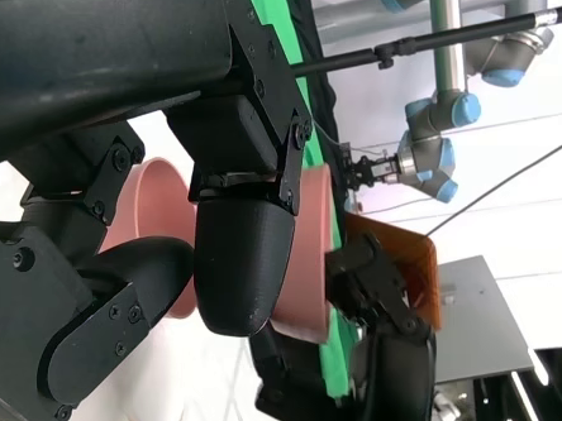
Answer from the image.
> the camera and the surface at x=180, y=219 less than 0.63m apart?
[A] Yes [B] No
A
> Along the viewing direction, how far away is the surface at x=552, y=233?
[A] 2.3m [B] 3.8m
A
> Could you estimate how far the surface at x=209, y=372 is from the camera?
[A] 0.8m [B] 0.5m [C] 2.1m [D] 1.3m
B
> How far is the surface at x=556, y=285 from where the picture was taken?
[A] 2.4m [B] 4.2m
A
> Of the surface at x=529, y=226 and the surface at x=515, y=386, which has the smaller depth?
[A] the surface at x=515, y=386 [B] the surface at x=529, y=226
B
> depth from camera for the surface at x=424, y=363
[A] 0.1m [B] 0.3m
B
